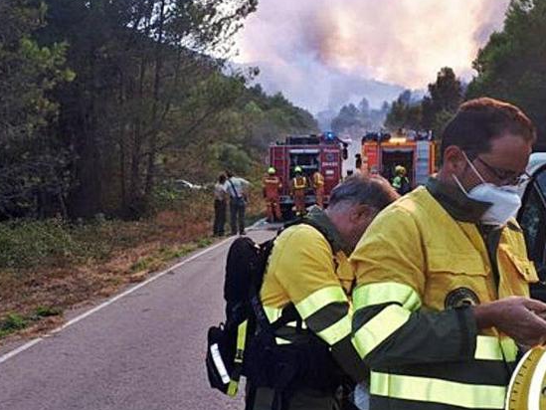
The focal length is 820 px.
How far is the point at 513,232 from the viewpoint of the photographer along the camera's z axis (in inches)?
93.5

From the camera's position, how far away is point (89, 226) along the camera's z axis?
21955 mm

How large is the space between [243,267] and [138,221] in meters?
23.2

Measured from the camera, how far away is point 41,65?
1811cm

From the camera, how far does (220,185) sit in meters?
19.9

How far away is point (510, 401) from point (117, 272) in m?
12.6

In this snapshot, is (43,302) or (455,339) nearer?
(455,339)

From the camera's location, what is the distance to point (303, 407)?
275 cm

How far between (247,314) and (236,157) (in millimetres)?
44230

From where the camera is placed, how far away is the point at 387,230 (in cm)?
215

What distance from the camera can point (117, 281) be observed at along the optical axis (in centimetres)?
1296

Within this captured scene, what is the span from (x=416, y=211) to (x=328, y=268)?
0.57m

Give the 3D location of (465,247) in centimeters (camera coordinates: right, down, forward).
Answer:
(50, 11, 215)

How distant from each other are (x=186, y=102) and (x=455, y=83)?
4563 centimetres

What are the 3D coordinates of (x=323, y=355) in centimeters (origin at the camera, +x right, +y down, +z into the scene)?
(17, 50, 271)

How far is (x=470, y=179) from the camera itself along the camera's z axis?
2.20 meters

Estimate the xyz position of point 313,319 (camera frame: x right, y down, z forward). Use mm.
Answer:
(128, 362, 2579)

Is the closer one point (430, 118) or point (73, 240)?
point (73, 240)

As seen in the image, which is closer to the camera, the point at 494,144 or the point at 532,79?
the point at 494,144

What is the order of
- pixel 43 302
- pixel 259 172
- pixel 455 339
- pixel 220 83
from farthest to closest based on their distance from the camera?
pixel 259 172 > pixel 220 83 > pixel 43 302 > pixel 455 339

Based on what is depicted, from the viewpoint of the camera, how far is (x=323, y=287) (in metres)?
2.62

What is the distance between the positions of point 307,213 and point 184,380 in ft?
12.8

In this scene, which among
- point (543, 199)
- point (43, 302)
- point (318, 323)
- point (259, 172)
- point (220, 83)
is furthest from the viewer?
point (259, 172)
